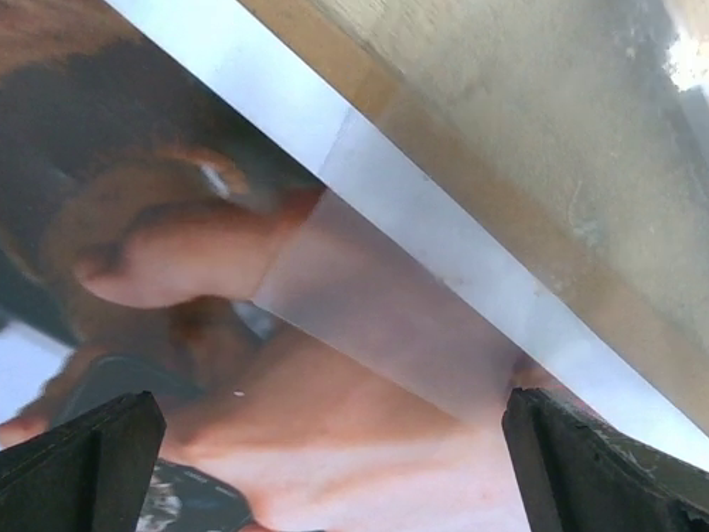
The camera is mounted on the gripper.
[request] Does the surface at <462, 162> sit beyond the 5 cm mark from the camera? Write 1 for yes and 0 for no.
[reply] 1
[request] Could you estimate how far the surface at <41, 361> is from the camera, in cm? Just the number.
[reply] 16.3
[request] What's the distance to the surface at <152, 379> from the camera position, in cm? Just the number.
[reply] 16.4
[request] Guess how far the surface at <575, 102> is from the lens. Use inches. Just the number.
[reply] 4.7
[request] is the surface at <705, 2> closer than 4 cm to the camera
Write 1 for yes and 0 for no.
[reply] 0
